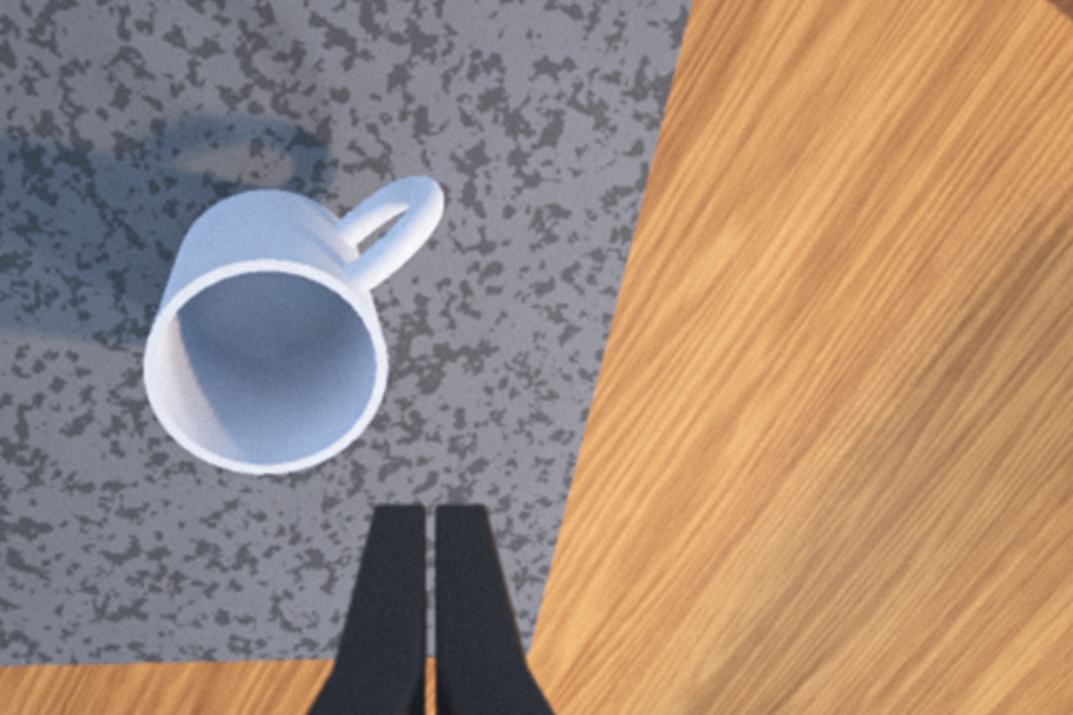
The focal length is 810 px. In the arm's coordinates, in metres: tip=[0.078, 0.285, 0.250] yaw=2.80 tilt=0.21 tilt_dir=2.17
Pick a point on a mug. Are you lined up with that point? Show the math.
Mug: pixel (278, 334)
Spot straight below the gripper: (332, 192)
Offset right in the picture ≈ -0.024 m
Offset up in the picture ≈ -0.053 m
Picture right, in the arm's axes = (cos(yaw), sin(yaw)) = (cos(2.80), sin(2.80)) = (-0.942, 0.335)
Picture up, in the arm's axes = (-sin(yaw), cos(yaw)) = (-0.335, -0.942)
Move = offset right × picture right + offset up × picture up = -0.024 × (-0.942, 0.335) + (-0.053) × (-0.335, -0.942) = (0.040, 0.042) m
Goal = tip + move = (0.078, 0.285) + (0.040, 0.042) = (0.118, 0.327) m
Distance to move = √(0.040² + 0.042²) = 0.058 m
Lined up (within 0.02 m)? 0.058 ≥ 0.02, so no
